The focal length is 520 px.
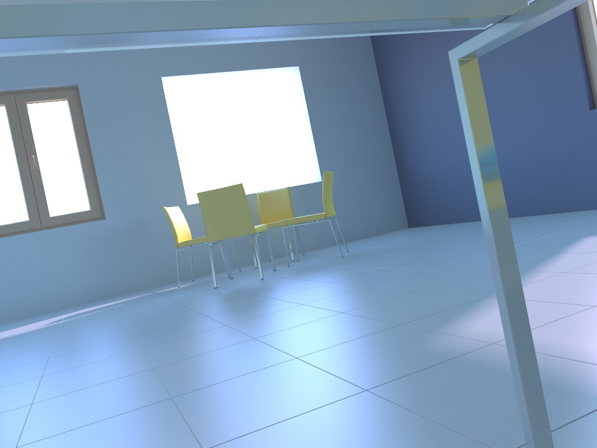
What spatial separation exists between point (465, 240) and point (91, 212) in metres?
3.28

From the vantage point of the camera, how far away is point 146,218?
192 inches

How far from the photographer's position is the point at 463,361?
45.1 inches

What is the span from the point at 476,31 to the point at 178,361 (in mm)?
4025

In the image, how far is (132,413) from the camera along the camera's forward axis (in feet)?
4.11

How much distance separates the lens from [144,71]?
496 cm

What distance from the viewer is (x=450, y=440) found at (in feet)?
2.63

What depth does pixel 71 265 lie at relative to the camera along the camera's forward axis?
461 cm

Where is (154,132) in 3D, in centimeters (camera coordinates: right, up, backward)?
(-138, 87, -496)

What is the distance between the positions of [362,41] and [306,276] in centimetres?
364

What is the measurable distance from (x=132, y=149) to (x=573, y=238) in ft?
12.4

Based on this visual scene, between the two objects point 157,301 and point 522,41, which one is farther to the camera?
point 522,41

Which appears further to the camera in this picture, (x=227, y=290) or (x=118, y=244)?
(x=118, y=244)

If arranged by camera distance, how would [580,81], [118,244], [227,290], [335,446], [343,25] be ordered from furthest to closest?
[118,244] > [580,81] > [227,290] > [335,446] > [343,25]

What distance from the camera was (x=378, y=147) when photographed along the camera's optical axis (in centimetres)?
591

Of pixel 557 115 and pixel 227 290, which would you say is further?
pixel 557 115

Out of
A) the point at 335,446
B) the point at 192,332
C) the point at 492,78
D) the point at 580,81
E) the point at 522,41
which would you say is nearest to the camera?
the point at 335,446

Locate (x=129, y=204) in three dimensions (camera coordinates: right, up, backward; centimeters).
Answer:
(-158, 18, -483)

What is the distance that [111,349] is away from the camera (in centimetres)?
215

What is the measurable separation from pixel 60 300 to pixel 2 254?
611 millimetres

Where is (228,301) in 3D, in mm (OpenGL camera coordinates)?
(-390, -433, -2874)

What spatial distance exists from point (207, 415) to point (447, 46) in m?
4.56

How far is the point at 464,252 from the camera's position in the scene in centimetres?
294
